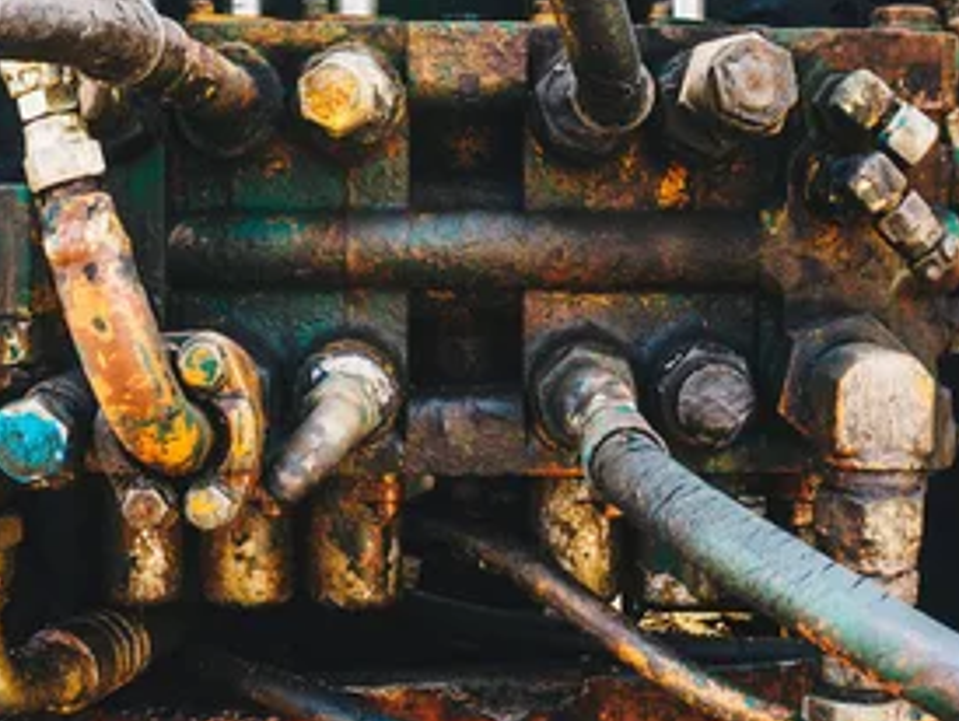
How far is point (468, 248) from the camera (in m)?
0.568
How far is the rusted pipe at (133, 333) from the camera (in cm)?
47.3
